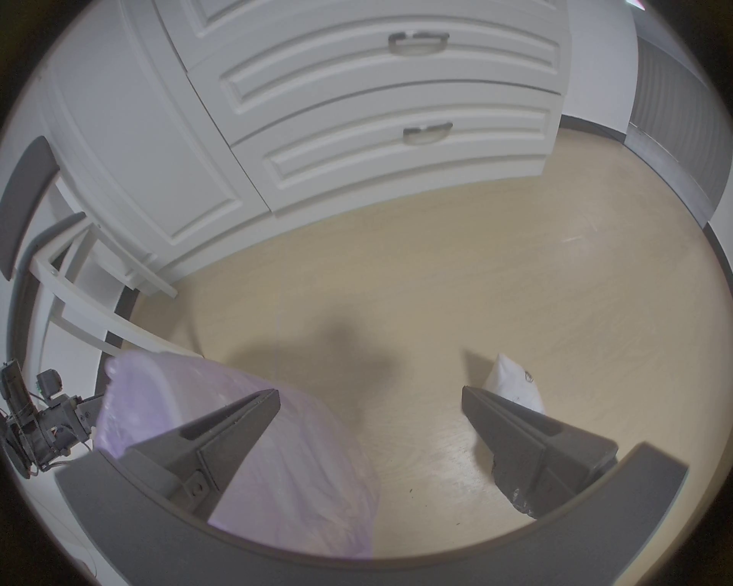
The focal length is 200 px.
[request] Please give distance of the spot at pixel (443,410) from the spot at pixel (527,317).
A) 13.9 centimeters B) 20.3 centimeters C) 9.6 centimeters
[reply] B
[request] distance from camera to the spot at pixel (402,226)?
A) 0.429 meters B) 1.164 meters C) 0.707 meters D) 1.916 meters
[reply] A
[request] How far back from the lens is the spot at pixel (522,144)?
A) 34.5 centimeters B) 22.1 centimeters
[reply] A
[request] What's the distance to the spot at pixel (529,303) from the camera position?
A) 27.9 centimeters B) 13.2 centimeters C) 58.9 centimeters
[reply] A
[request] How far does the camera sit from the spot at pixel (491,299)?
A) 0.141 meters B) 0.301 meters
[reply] B
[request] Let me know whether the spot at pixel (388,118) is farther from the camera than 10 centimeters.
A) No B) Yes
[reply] B
